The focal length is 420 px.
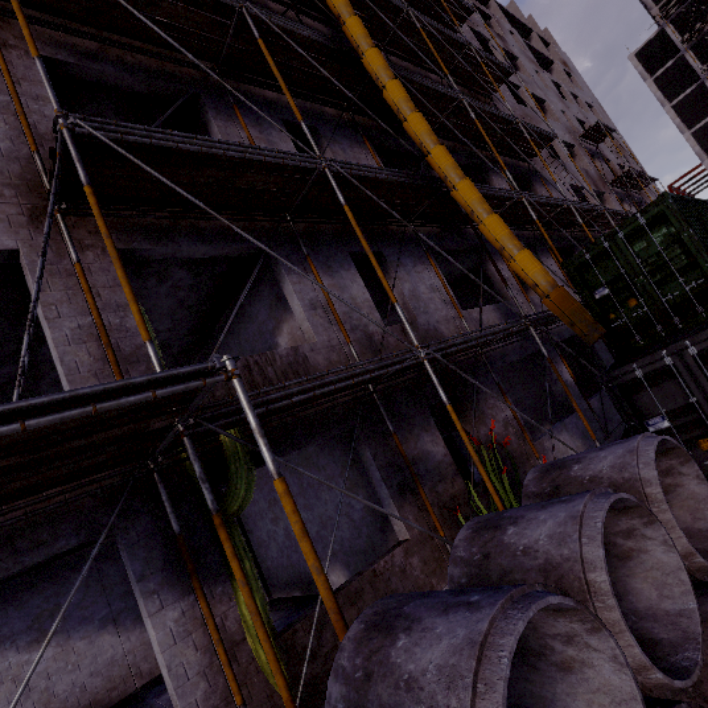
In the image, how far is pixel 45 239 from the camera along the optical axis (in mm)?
5139

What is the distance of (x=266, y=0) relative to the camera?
43.2ft

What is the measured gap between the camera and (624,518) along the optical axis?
3.11 m

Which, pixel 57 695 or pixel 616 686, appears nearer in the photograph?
pixel 616 686

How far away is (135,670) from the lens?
424 inches

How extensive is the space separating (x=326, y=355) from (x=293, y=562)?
6707 mm

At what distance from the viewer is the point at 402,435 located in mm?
8342

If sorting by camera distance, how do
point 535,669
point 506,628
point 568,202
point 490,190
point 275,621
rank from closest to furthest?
point 506,628
point 535,669
point 275,621
point 490,190
point 568,202

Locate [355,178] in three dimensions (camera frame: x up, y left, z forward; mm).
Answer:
(3630, -76, 8909)

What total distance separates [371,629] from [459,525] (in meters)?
6.16

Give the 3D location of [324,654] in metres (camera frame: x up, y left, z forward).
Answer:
(-4.17, 0.39, 5.77)

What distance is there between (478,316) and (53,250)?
9.65 meters

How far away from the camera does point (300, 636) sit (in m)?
5.72

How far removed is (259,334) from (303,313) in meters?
2.55

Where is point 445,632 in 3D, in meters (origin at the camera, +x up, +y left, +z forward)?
(-1.38, -0.46, 2.04)

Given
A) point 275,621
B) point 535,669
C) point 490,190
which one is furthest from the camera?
point 490,190

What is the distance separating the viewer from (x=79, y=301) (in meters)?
6.22

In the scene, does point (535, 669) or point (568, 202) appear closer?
point (535, 669)

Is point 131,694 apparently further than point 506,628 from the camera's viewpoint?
Yes

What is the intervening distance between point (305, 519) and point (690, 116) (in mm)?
71088

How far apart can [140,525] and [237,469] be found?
4.21ft

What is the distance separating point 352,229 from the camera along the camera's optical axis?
10463mm

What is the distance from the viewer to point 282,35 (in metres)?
9.14
